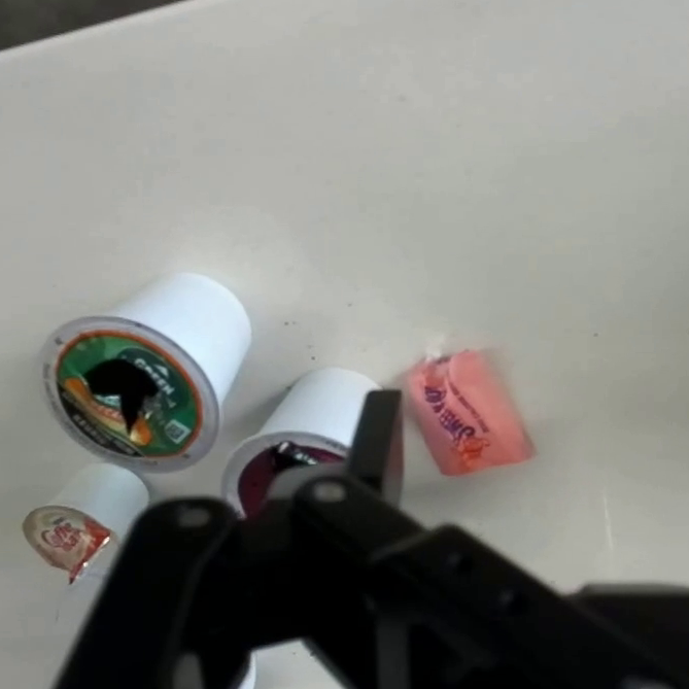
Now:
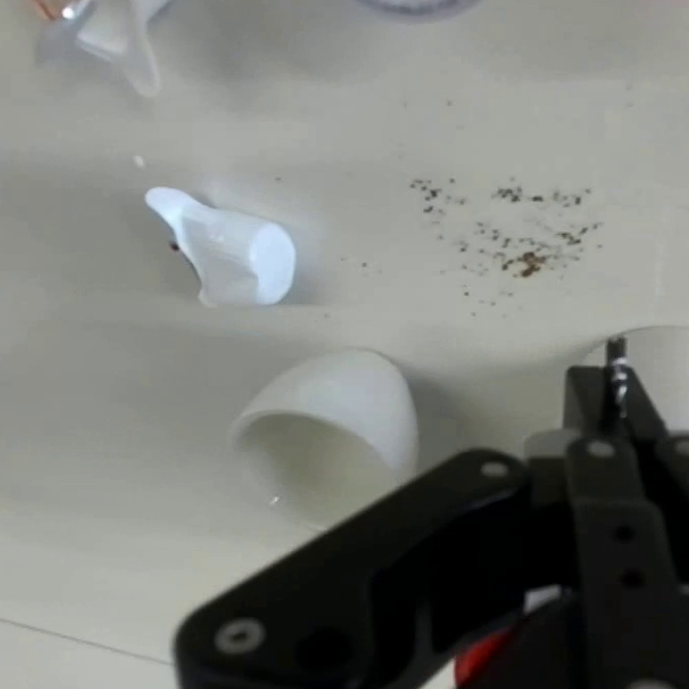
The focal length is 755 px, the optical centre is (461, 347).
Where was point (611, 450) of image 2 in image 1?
on the gripper
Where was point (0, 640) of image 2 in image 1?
out of view
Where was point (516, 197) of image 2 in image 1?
hidden
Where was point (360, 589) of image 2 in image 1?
on the gripper
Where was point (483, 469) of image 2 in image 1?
on the gripper
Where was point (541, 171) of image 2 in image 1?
hidden
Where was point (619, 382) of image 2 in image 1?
on the gripper
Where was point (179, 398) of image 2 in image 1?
out of view
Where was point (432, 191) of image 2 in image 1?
hidden
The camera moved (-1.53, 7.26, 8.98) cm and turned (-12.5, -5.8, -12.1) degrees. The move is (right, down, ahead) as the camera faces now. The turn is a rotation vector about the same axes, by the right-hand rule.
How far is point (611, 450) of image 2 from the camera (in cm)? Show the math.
In image 1: it moves with the camera, so can't triangulate
Estimated depth ≈ 12.8 cm
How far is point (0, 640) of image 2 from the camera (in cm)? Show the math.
In image 1: out of view, so can't triangulate
Estimated depth ≈ 57.5 cm
